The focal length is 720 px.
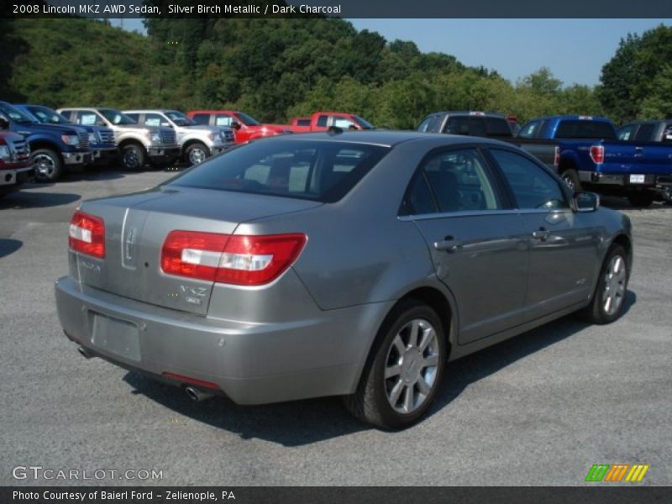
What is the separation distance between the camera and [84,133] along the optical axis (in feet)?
59.4

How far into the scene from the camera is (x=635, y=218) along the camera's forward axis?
542 inches

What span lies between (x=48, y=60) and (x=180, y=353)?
57426mm

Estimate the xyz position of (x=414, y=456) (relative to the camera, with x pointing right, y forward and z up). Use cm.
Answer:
(40, 371, -105)

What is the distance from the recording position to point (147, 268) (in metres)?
3.59

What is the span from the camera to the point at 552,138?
15703mm

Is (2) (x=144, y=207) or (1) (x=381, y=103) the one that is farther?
(1) (x=381, y=103)

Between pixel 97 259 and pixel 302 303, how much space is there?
1.24 metres

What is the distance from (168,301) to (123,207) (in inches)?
25.3

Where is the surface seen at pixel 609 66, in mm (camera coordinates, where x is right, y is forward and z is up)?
(25580, 67750, 17328)

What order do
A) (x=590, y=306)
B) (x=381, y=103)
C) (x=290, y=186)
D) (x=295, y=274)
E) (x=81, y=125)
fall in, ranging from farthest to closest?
(x=381, y=103) > (x=81, y=125) > (x=590, y=306) > (x=290, y=186) > (x=295, y=274)

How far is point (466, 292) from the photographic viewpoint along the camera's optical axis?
4324mm

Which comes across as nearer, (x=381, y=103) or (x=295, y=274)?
(x=295, y=274)

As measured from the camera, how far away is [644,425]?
4152 millimetres

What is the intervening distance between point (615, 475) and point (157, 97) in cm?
5388

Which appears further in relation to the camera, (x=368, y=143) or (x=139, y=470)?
(x=368, y=143)

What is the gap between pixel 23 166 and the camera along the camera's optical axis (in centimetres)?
1265

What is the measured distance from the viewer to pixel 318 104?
4884 cm

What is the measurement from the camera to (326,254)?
3496mm

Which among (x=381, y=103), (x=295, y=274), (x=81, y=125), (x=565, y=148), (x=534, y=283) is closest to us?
(x=295, y=274)

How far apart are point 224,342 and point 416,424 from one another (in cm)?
139

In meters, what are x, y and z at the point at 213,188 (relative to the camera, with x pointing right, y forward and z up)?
(-0.70, 4.15, 0.36)

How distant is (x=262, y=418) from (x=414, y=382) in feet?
2.91
